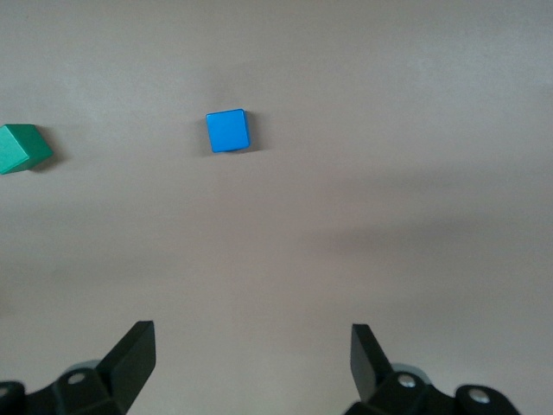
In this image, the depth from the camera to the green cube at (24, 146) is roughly 42.7 centimetres.
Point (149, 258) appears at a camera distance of 51.8 centimetres.
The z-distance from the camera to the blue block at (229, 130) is 42.8 centimetres.
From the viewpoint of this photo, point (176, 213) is 50.1 centimetres away.
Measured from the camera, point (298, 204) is 50.2 centimetres away.
